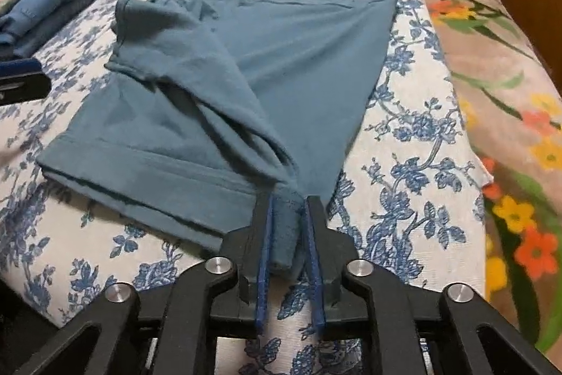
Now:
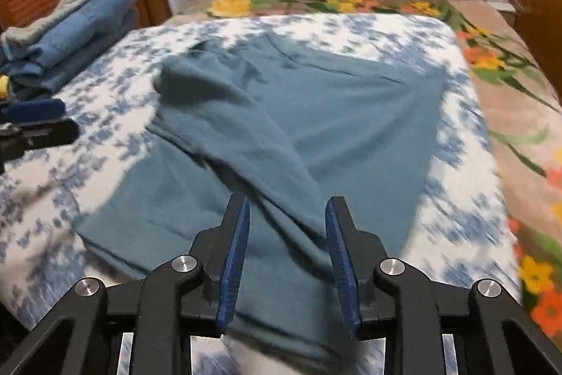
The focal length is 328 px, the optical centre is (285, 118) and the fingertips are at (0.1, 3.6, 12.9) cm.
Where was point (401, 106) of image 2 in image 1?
[350, 26]
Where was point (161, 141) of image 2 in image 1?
[118, 75]
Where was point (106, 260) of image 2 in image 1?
[61, 183]
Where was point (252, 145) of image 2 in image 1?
[194, 57]
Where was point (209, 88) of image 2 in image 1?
[160, 20]
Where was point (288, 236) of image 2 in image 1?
[223, 139]
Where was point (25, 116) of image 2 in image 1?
out of view
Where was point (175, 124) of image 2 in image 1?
[129, 57]
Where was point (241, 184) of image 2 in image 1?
[183, 95]
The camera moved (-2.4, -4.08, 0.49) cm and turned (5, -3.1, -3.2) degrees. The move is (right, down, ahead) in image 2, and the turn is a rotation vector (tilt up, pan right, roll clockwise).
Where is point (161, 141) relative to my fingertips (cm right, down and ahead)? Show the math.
Same point in image 1: (118, 75)
Lens distortion: too large to triangulate
Depth by eye ≈ 25.8 cm
Right of the camera ≈ -10.3 cm
Down from the camera ≈ 1.9 cm
From the fingertips = (right, down, depth) - fingertips = (-10.3, 1.9, 25.8) - (0.1, 3.6, 12.9) = (-10.4, -1.7, 12.9) cm
Between the fingers? no
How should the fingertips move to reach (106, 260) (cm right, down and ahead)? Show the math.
Same point in image 1: (61, 183)
Lens distortion: too large to triangulate
Depth by eye ≈ 16.9 cm
Right of the camera ≈ -11.3 cm
Down from the camera ≈ 8.9 cm
From the fingertips = (right, down, depth) - fingertips = (-11.3, 8.9, 16.9) - (0.1, 3.6, 12.9) = (-11.4, 5.3, 4.0) cm
Between the fingers? no
